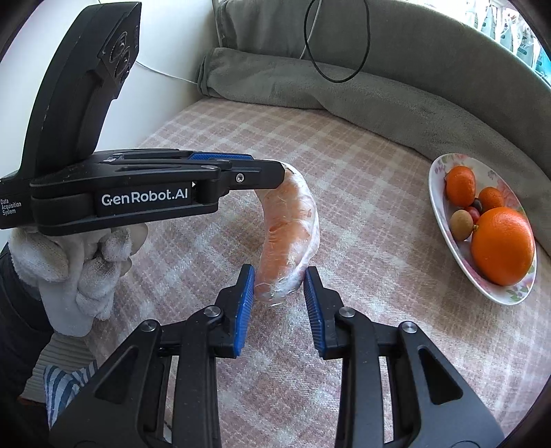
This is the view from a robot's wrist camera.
> For this image, determine the depth of the floral plate located at (437,172).
a) 0.245 m b) 0.166 m
b
> Looking at this photo, what's the depth of the curved pomelo segment located at (293,224)?
a) 0.071 m b) 0.121 m
b
> From where the camera sits, does the spot at pixel (253,260) lie nearer than the spot at pixel (272,138)?
a) Yes b) No
a
> I need to know which of the spot at pixel (233,283) and the spot at pixel (222,99) is farther from the camera.
a) the spot at pixel (233,283) b) the spot at pixel (222,99)
b
